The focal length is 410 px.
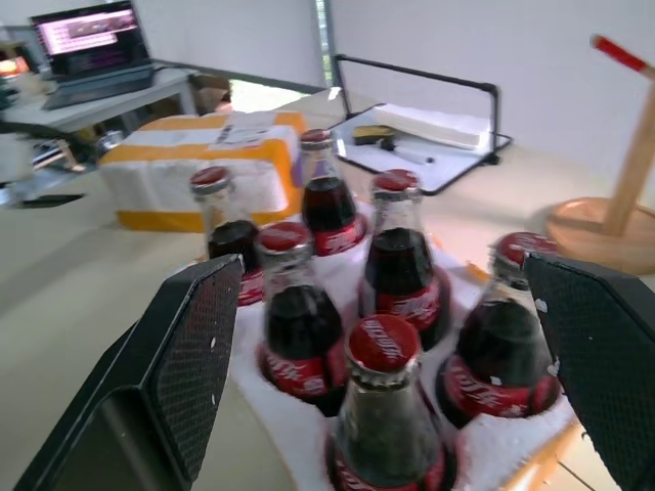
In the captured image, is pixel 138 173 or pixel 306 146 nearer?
pixel 306 146

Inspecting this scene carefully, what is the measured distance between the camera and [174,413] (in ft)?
0.209

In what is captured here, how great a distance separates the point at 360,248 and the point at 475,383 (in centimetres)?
14.0

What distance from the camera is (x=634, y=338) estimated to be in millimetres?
65

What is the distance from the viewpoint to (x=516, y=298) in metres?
0.177

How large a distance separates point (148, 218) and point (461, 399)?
0.462 meters

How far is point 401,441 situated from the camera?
157 mm

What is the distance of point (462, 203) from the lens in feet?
1.664

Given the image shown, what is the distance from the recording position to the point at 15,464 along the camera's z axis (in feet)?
1.019

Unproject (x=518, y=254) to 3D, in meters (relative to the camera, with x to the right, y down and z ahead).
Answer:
(0.080, 0.004, 0.167)

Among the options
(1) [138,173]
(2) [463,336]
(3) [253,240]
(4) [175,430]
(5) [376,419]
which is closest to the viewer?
(4) [175,430]

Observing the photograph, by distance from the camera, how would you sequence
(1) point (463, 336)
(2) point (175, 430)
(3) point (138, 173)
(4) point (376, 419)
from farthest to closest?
(3) point (138, 173)
(1) point (463, 336)
(4) point (376, 419)
(2) point (175, 430)

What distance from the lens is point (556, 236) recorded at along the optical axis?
423 mm

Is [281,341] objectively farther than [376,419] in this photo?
Yes

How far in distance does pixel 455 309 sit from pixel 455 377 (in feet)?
0.193

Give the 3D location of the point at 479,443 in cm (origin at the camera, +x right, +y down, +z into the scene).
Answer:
(7.1, 9.0, 18.3)

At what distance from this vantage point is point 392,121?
0.620 meters

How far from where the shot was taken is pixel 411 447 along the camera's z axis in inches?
6.28

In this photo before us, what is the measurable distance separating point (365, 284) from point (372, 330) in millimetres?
117

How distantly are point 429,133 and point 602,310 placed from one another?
54.9 centimetres

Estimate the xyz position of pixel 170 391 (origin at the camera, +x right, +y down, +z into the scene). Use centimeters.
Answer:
(-2.4, 2.3, 6.3)

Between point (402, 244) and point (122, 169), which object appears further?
point (122, 169)

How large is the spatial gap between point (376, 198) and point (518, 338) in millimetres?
102
